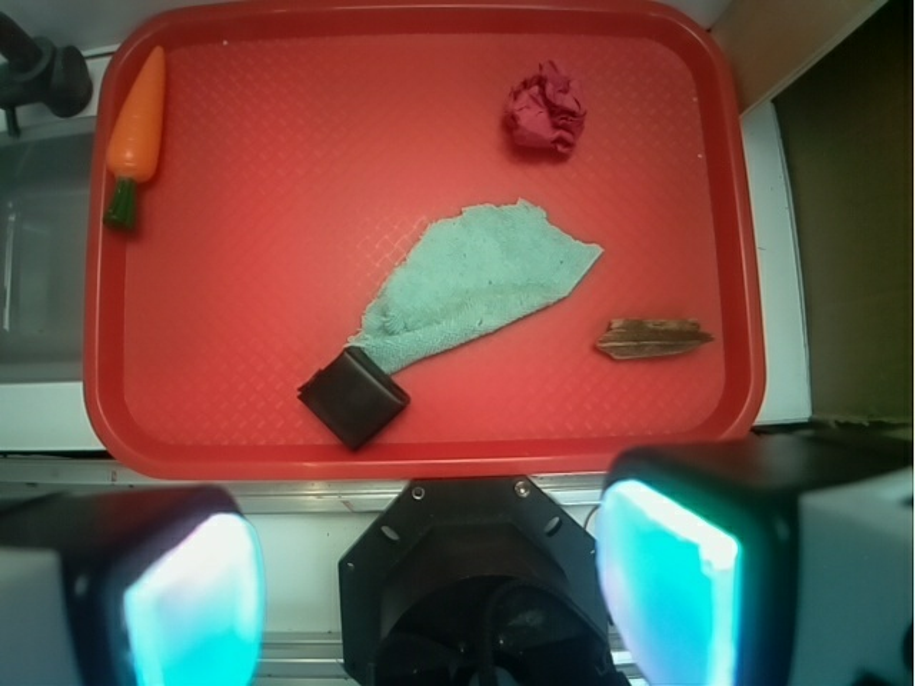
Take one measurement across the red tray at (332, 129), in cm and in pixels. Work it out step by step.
Physical size ≈ 41.5 cm
Edges: (90, 239), (751, 239)
Size in pixels = 751 - 90 = 661 px
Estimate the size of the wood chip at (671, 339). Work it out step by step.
Physical size ≈ 6.9 cm
Edges: (599, 339), (712, 339)
Size in pixels = 712 - 599 = 113 px
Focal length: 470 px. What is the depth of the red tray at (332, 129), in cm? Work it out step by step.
Depth = focal length × physical size / size in pixels = 470 × 41.5 / 661 = 29.5 cm
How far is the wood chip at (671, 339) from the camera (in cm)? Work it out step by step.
Depth = focal length × physical size / size in pixels = 470 × 6.9 / 113 = 28.7 cm
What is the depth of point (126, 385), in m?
0.29
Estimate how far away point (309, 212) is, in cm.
29.6
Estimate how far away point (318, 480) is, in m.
0.29
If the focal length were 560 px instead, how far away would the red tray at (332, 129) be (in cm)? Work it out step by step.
Depth = focal length × physical size / size in pixels = 560 × 41.5 / 661 = 35.2 cm
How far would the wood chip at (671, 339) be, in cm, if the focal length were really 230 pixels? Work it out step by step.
Depth = focal length × physical size / size in pixels = 230 × 6.9 / 113 = 14.0 cm
